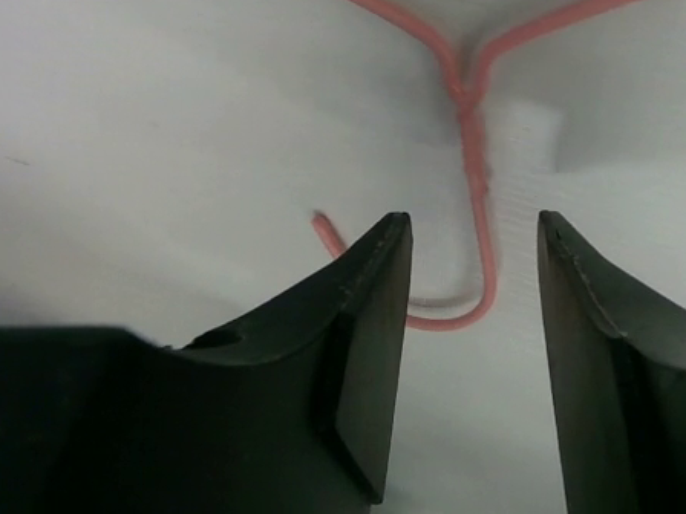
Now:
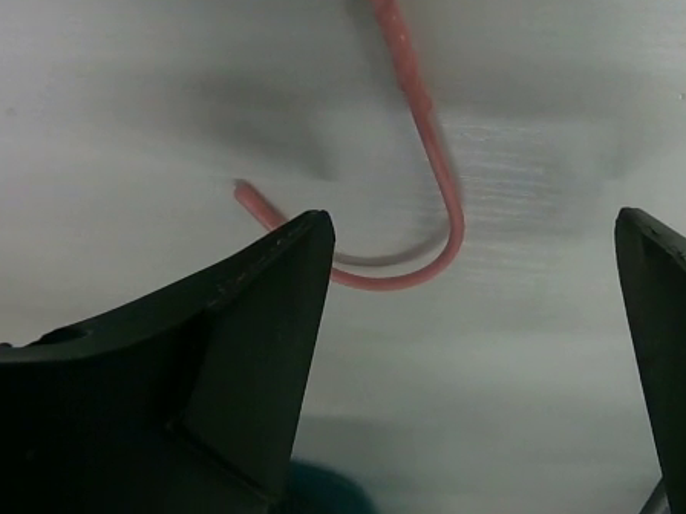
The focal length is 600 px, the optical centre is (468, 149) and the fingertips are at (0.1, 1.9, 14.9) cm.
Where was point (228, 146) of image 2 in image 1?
[314, 176]
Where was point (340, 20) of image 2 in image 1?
[428, 113]
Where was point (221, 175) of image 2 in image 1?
[304, 204]
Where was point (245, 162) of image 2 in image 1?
[324, 193]
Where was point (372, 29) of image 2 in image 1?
[452, 126]
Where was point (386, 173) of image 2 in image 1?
[440, 232]
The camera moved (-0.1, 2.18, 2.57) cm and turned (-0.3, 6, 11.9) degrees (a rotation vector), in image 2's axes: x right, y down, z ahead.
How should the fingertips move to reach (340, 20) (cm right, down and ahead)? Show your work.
In image 1: (428, 113)
Lens distortion: small
Corrected for the turn = (428, 113) rotated by (0.3, -6, -11.9) degrees = (358, 125)
Shift in y = 125 - 20 = 105 px
Pixels from centre = 125 - 149 = -24 px
Depth = (focal length · move down - pixels from centre · move ahead) / shift = (600 · 2.18 - (-24) · 2.57) / 105 = (1308 - (-61.68)) / 105 = 1369.68 / 105 = 13.0 cm
Right of the camera = (x - centre x) · depth / focal length = (340 - 468) · 13.0 / 600 = -2.8 cm
Down from the camera = (y - centre y) · depth / focal length = (20 - 149) · 13.0 / 600 = -2.8 cm
From the fingertips = (right, down, depth) - fingertips = (-2.8, -2.8, 13.0) - (0.1, 1.9, 14.9) = (-2.9, -4.7, -1.9) cm
Between the fingers? no
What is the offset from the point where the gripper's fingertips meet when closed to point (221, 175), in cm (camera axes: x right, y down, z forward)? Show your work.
In image 1: (304, 204)
Lens distortion: small
Corrected for the turn = (304, 204) rotated by (0.3, -6, -11.9) degrees = (250, 243)
Shift in y = 243 - 175 = 68 px
Pixels from centre = 243 - 149 = 94 px
Depth = (focal length · move down - pixels from centre · move ahead) / shift = (600 · 2.18 - 94 · 2.57) / 68 = (1308 - 241.58) / 68 = 1066.42 / 68 = 15.7 cm
Right of the camera = (x - centre x) · depth / focal length = (221 - 468) · 15.7 / 600 = -6.5 cm
Down from the camera = (y - centre y) · depth / focal length = (175 - 149) · 15.7 / 600 = 0.7 cm
From the fingertips = (right, down, depth) - fingertips = (-6.5, 0.7, 15.7) - (0.1, 1.9, 14.9) = (-6.6, -1.2, 0.8) cm
Between the fingers? no
